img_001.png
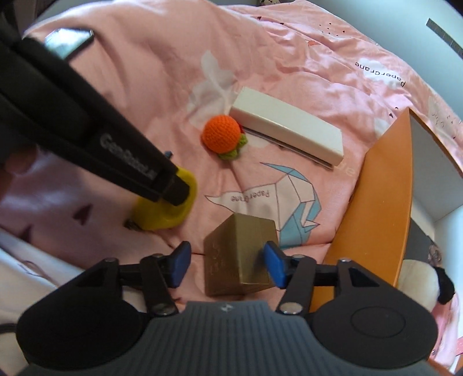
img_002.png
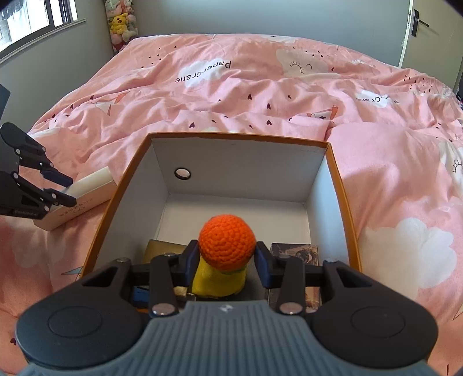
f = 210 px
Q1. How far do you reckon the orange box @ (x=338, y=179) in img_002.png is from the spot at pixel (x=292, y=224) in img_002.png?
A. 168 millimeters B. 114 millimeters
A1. B

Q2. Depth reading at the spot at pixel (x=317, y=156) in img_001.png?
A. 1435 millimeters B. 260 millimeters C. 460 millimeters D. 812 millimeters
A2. B

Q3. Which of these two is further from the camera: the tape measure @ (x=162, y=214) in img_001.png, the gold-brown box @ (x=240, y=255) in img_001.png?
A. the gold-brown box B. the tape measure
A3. B

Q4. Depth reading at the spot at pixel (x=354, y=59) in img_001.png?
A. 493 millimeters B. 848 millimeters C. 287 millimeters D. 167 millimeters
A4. A

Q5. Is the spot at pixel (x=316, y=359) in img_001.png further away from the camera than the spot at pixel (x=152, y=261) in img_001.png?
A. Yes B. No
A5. B

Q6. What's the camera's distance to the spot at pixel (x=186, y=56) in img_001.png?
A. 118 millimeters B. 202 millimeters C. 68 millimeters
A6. B

